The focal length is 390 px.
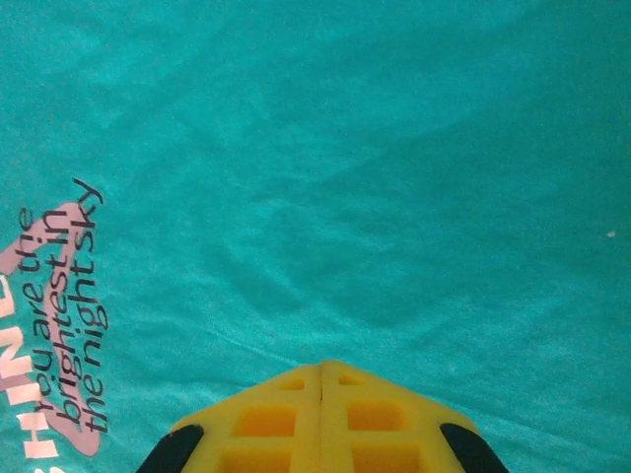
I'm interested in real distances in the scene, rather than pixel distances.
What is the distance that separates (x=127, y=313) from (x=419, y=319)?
135 mm

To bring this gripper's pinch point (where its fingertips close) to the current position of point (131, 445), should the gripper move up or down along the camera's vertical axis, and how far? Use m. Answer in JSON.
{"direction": "down", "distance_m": 0.070}

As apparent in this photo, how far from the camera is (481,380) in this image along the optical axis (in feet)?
0.404

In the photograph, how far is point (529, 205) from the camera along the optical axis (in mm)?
112

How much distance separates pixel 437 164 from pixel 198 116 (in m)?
0.093

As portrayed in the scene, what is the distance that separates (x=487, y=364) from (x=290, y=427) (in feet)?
0.257

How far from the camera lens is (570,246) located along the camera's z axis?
0.109 meters

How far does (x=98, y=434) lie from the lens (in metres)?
0.201

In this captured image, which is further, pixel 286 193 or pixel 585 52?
pixel 286 193

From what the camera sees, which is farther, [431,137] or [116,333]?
[116,333]

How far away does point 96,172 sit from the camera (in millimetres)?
178

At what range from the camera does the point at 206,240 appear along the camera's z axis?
0.157m

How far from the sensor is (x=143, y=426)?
0.612 ft

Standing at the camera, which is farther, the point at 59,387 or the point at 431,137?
the point at 59,387

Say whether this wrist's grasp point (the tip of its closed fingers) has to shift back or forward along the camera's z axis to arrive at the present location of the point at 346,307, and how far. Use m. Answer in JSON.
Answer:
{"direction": "forward", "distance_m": 0.045}

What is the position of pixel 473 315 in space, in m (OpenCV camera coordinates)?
(0.050, 0.025, 0.122)

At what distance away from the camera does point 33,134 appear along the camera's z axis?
19.2 cm

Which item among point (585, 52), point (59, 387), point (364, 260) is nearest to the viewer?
point (585, 52)

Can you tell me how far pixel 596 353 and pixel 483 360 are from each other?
0.031 metres

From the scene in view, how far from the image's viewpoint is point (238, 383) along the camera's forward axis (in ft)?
0.528

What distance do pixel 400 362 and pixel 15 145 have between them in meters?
0.217

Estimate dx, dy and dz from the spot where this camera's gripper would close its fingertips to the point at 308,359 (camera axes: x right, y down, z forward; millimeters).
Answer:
(-4, 11, 53)

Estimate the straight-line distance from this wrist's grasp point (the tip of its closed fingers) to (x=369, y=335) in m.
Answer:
0.046

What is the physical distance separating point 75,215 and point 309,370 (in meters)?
0.160

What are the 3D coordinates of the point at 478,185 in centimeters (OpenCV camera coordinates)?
(4.9, -1.6, 11.7)

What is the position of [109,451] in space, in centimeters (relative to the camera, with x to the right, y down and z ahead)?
(-10.8, 11.2, 19.9)

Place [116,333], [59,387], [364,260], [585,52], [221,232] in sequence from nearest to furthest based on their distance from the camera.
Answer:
1. [585,52]
2. [364,260]
3. [221,232]
4. [116,333]
5. [59,387]
